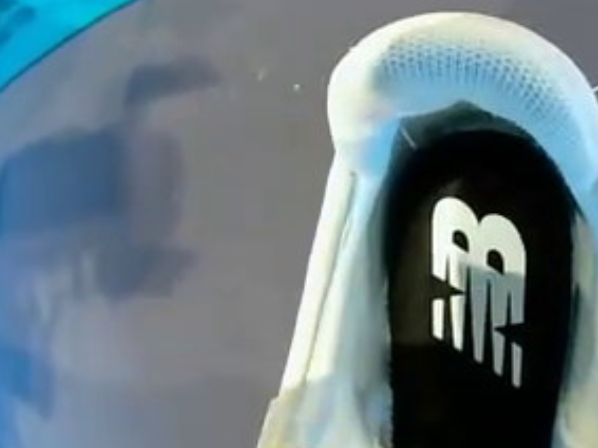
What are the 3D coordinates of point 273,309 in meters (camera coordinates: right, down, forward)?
(-0.012, 0.038, 0.204)

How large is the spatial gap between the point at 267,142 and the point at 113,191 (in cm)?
11.5

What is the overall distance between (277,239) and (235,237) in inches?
0.94

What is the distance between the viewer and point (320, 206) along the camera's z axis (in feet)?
0.639

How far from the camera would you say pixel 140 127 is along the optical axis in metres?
0.251

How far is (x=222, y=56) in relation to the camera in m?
0.225

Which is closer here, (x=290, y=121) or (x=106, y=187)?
(x=290, y=121)

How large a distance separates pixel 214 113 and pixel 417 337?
154 mm

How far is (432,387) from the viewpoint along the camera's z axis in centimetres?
13.3

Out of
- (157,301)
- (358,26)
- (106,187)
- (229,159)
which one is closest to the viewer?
(358,26)

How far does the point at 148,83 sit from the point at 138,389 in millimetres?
176

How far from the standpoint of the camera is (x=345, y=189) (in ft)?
0.317

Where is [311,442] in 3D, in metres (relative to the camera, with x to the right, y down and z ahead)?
(0.000, 0.055, 0.106)

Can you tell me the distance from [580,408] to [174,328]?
0.201 meters

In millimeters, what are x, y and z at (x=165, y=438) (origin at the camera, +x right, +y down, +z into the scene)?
(-91, 120, 242)

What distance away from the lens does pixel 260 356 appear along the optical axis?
0.208 metres

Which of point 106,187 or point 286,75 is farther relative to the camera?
point 106,187

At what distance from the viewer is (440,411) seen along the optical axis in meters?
0.130

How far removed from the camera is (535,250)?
11.5cm

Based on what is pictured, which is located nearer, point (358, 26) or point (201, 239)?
point (358, 26)

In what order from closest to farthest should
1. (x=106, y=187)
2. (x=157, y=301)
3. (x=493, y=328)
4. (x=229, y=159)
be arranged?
(x=493, y=328), (x=229, y=159), (x=157, y=301), (x=106, y=187)

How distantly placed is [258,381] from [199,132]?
0.418 feet

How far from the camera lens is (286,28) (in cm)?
20.9
